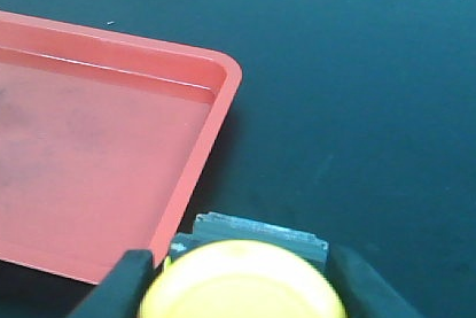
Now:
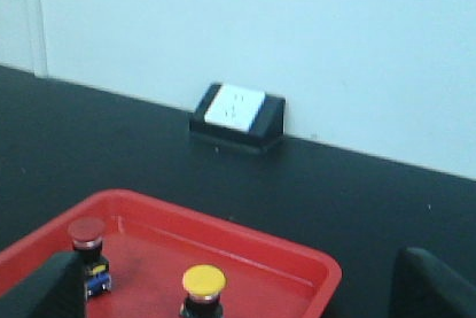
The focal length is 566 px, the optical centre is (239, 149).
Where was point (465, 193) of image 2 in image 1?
out of view
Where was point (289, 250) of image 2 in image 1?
[179, 54]
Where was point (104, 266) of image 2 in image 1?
out of view
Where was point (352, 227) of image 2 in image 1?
[251, 13]
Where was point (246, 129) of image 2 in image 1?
out of view
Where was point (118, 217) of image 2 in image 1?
out of view
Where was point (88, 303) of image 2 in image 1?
out of view
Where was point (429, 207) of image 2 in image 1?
out of view
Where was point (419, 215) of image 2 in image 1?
out of view
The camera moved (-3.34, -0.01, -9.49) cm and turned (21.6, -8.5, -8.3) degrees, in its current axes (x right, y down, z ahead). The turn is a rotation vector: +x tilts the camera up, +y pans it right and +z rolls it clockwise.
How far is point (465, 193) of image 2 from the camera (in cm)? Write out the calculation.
Same point in image 1: out of view, so can't triangulate
Depth ~ 84.5 cm
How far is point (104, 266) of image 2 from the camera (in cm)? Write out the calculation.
Same point in image 1: out of view, so can't triangulate
Depth ~ 57.6 cm
